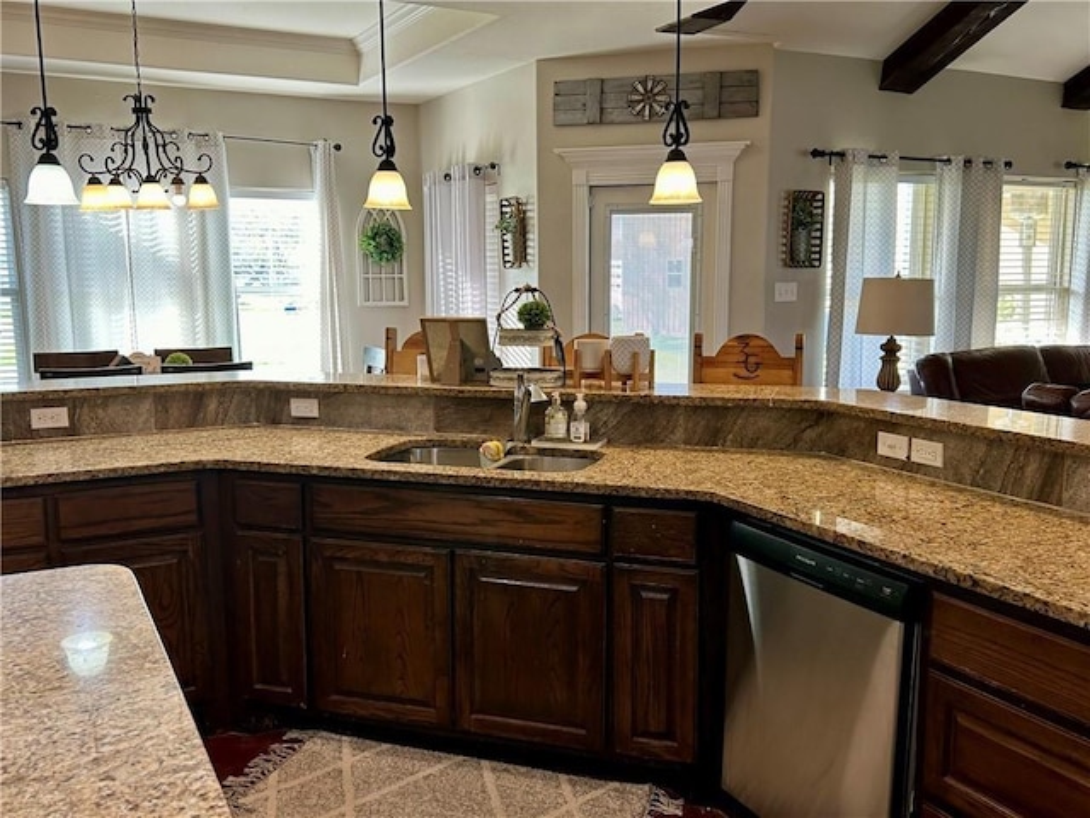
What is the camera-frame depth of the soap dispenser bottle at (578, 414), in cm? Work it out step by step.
Opposite edges: (580, 392), (580, 443)
True size across the view ≈ 16.9 cm
Size in pixels = 443 - 392 = 51 px
Focal length ≈ 880 px
Distance = focal length × true size / size in pixels = 880 × 16.9 / 51 = 291.6 cm
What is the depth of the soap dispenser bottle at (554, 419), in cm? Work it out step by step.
Opposite edges: (558, 391), (555, 441)
True size across the view ≈ 16.4 cm
Size in pixels = √((558 - 555)² + (441 - 391)²) = 50 px
Distance = focal length × true size / size in pixels = 880 × 16.4 / 50 = 288.6 cm
